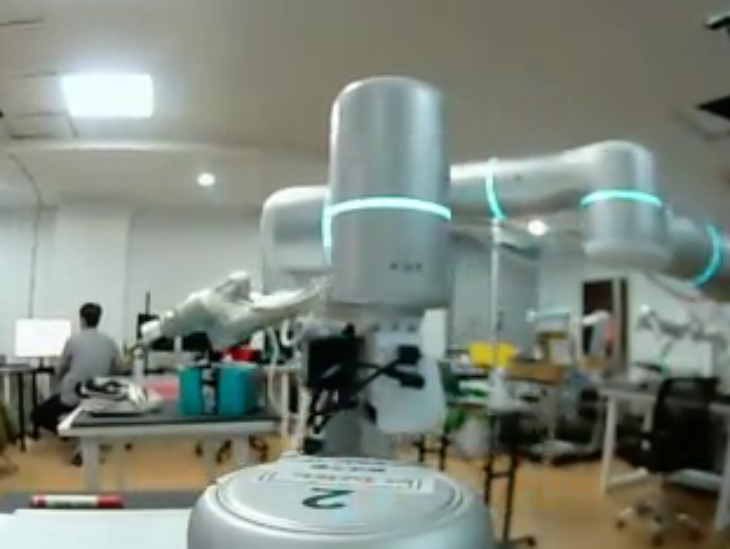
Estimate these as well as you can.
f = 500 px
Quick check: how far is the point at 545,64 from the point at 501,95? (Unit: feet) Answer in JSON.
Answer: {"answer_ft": 1.5}
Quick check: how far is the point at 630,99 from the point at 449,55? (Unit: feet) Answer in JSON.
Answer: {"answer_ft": 4.0}
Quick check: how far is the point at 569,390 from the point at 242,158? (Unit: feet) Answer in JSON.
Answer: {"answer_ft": 11.7}
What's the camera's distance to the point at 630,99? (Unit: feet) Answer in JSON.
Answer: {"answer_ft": 9.1}
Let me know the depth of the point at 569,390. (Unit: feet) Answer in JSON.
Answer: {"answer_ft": 14.0}
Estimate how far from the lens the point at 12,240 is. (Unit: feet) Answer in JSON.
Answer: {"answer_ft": 13.9}
